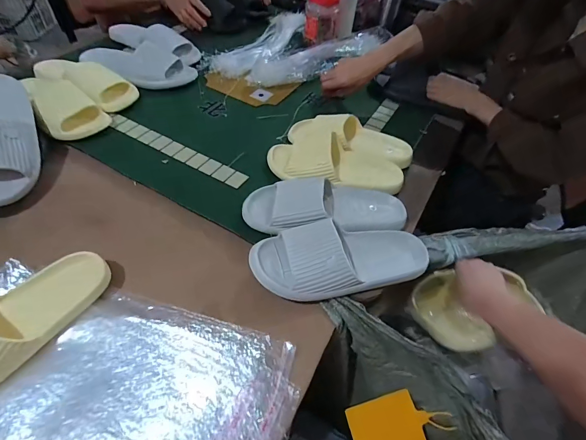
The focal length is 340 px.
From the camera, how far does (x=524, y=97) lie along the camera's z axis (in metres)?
0.70

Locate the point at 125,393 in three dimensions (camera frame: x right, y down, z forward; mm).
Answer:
(-196, 203, 397)

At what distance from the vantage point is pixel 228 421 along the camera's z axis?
0.39 meters

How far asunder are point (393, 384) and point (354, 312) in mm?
153

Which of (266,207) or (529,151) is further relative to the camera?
(529,151)

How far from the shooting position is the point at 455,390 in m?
0.49

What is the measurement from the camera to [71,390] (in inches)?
15.58

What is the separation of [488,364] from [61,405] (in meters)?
0.69

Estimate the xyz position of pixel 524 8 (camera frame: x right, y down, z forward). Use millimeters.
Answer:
(476, -434, 699)

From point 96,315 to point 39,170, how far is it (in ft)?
0.98

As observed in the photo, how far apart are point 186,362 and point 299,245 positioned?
8.28 inches

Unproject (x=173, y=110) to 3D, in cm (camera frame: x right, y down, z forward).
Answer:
(-26.2, -24.1, 74.8)

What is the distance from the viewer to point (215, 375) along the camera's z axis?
41.2cm

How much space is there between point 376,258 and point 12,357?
0.48 meters

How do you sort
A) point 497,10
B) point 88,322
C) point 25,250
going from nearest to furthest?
point 88,322, point 25,250, point 497,10

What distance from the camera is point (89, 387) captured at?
1.307 feet

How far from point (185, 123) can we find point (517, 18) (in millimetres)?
738

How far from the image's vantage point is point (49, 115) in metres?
0.67

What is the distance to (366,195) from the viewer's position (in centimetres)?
59.5

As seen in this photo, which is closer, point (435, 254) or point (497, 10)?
point (435, 254)

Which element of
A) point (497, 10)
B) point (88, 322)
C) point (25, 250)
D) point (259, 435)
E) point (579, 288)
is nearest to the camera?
point (259, 435)

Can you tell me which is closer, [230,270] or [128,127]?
[230,270]

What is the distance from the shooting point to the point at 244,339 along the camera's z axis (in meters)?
0.44
